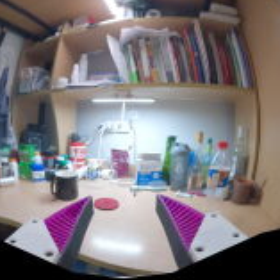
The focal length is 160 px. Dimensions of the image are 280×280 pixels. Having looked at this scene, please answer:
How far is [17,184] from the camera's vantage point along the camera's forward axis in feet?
1.74

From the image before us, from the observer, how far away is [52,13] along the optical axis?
61.9cm

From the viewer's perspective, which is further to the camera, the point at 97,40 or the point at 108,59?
the point at 108,59

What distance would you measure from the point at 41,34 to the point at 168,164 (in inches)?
52.81

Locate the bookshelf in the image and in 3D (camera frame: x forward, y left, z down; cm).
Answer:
[164, 59], at (65.5, -12.5, -37.3)

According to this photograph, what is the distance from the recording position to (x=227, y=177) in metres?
0.39

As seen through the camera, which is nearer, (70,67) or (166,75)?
(166,75)

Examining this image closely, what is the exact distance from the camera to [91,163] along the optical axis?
778mm

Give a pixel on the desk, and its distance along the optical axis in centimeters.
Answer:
[120,241], 31.9 centimeters

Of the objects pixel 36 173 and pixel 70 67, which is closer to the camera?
pixel 36 173

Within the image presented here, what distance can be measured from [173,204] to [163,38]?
2.495ft

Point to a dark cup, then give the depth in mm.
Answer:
(65, 184), 505 mm

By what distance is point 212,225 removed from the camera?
0.267 feet

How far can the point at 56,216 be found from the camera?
93 millimetres

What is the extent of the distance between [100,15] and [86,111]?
28.13 inches

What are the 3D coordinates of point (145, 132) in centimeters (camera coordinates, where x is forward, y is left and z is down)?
(102.9, -3.6, -4.7)

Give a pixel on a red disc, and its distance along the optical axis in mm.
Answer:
(106, 204), 519 mm

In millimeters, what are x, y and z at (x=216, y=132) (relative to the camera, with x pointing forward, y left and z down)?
(944, -511, -44)

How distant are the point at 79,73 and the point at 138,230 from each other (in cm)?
84.5

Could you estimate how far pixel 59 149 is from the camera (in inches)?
32.57

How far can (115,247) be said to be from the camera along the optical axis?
295mm
